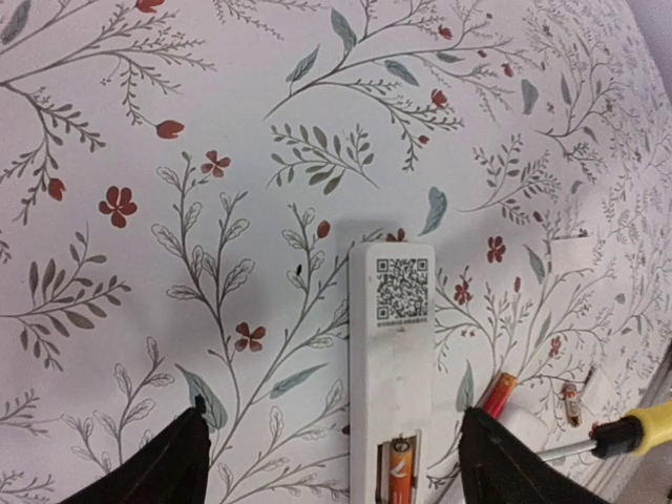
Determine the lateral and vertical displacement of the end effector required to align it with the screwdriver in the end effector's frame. Translate 9.3 cm right and 1.2 cm down.
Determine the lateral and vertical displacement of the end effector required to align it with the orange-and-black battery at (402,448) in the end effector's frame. Translate 3.2 cm right and 6.1 cm down.
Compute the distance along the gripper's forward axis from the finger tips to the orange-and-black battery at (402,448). Something like 3.1 cm.
